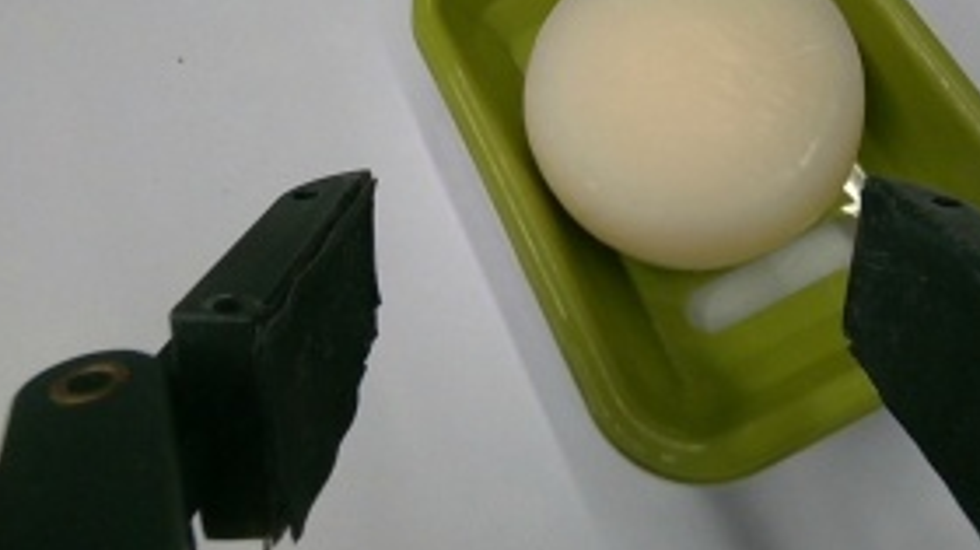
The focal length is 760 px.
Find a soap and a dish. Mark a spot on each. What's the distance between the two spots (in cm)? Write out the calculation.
Soap: pixel (694, 99), depth ~ 14.4 cm
Dish: pixel (481, 75), depth ~ 17.2 cm
Difference across the image ~ 4.3 cm
Depth difference = 17.2 - 14.4 = 2.8 cm
Distance = sqrt(difference across the image**2 + depth difference**2) = sqrt(4.3**2 + 2.8**2) = 5.1 cm
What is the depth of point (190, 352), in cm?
6.5
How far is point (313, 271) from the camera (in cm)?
7.6
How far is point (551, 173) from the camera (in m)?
0.152
